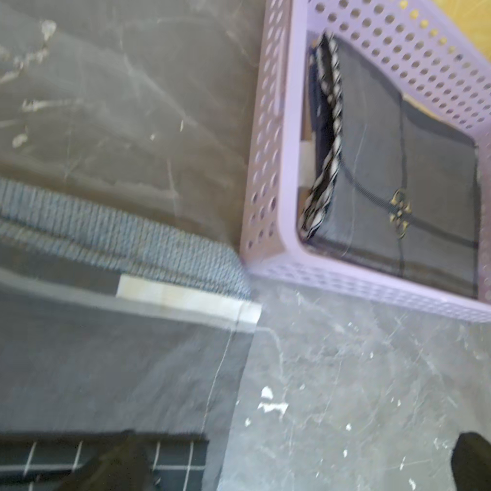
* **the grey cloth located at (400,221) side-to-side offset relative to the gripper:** Right by 9 cm.
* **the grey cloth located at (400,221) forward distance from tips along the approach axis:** 20 cm.
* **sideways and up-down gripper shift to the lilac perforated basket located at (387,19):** Right by 9 cm; up by 14 cm.
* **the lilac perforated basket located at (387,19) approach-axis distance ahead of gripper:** 30 cm.
